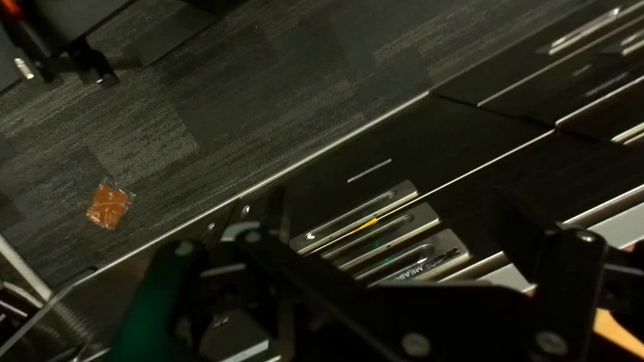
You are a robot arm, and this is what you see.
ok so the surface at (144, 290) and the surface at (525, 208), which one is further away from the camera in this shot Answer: The surface at (525, 208).
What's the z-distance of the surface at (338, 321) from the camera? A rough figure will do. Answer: 78 mm.
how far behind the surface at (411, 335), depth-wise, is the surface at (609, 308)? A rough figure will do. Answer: 49 mm.
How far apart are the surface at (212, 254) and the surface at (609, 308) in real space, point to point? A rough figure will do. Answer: 126 mm.
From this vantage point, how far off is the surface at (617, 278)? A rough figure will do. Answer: 112 mm.
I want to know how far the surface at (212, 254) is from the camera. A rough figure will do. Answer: 114 mm.
